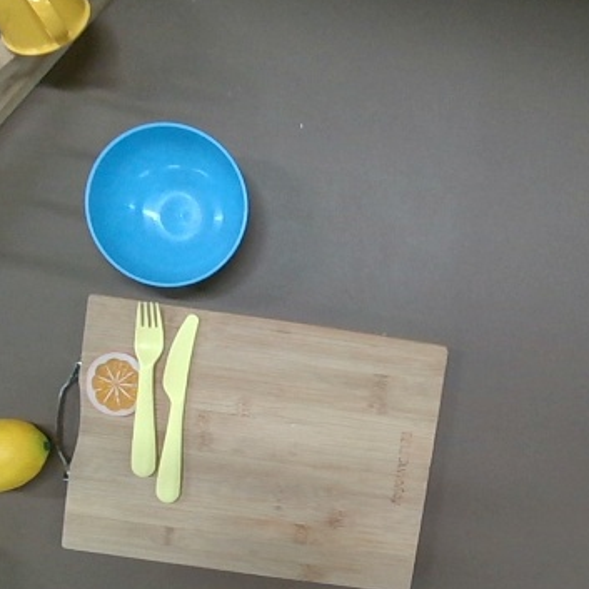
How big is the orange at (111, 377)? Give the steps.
Physical size ≈ 5.6 cm
Opposite edges: (111, 352), (111, 414)
Size in pixels = 414 - 352 = 62 px
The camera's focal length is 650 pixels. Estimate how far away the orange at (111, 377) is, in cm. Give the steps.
Depth = focal length × physical size / size in pixels = 650 × 5.6 / 62 = 58.7 cm
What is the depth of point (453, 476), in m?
0.619
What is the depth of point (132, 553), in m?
0.601
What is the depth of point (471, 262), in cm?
60.1
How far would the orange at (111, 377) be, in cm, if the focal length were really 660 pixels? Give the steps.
Depth = focal length × physical size / size in pixels = 660 × 5.6 / 62 = 59.6 cm
